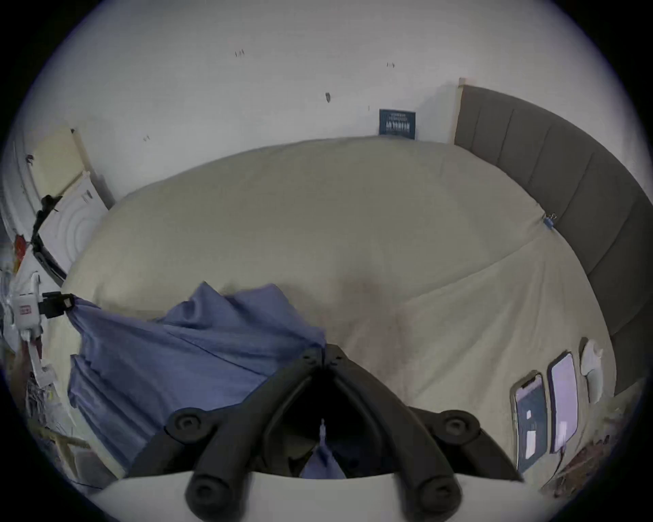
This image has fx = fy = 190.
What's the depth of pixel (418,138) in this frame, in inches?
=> Around 28.9 in.
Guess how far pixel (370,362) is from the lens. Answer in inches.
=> It's roughly 7.2 in from the lens.
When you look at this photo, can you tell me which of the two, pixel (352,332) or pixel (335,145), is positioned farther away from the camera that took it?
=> Pixel (335,145), I'd say.
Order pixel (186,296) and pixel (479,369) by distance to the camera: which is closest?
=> Should be pixel (479,369).
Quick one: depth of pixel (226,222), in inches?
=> About 14.1 in.
